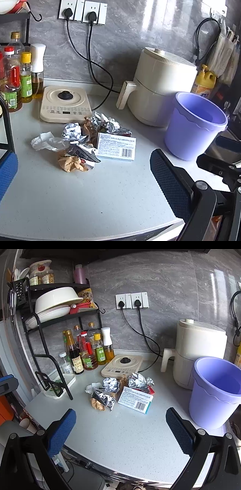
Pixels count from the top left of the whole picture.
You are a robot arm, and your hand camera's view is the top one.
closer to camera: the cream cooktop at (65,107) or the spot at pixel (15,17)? The nearer one is the spot at pixel (15,17).
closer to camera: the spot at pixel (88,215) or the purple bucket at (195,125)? The nearer one is the spot at pixel (88,215).
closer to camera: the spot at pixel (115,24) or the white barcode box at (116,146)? The nearer one is the white barcode box at (116,146).
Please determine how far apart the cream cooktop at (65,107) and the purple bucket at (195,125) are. Roughly 412 mm.
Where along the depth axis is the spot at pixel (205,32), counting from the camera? The camera is 716 mm from the spot at pixel (205,32).
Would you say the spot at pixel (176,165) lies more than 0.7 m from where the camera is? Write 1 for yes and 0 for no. 0
